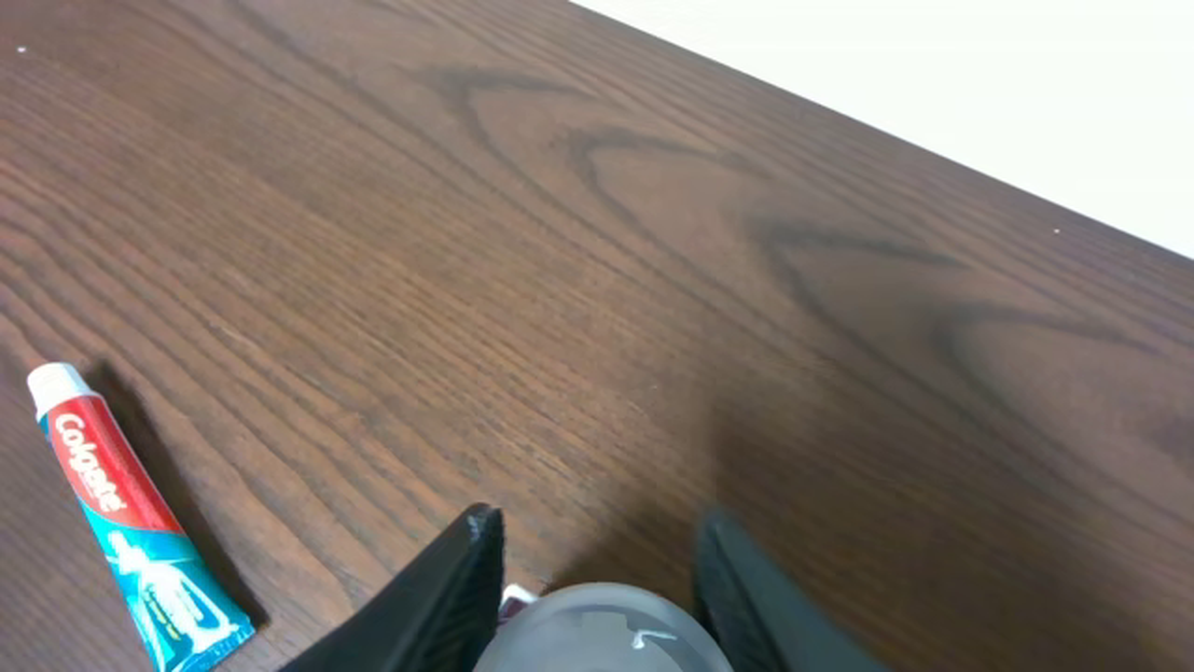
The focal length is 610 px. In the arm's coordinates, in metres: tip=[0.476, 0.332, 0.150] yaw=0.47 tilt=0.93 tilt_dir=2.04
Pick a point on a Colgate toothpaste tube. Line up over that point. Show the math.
Colgate toothpaste tube: pixel (193, 624)
Going straight down, the gripper lands at: (595, 618)
Error right in the image ≈ -0.144 m
Error up in the image ≈ -0.004 m
Image right, in the arm's axes = (cos(yaw), sin(yaw)) = (cos(0.47), sin(0.47)) = (0.892, 0.453)
Image up, in the arm's axes = (-sin(yaw), cos(yaw)) = (-0.453, 0.892)
Move = error right × image right + error up × image up = -0.144 × (0.892, 0.453) + (-0.004) × (-0.453, 0.892) = (-0.127, -0.069) m
Target = tip + move = (0.476, 0.332) + (-0.127, -0.069) = (0.349, 0.263) m
Distance to move = √((-0.127)² + (-0.069)²) = 0.145 m
Lined up before the move (within 0.02 m)? 0.145 ≥ 0.02, so no
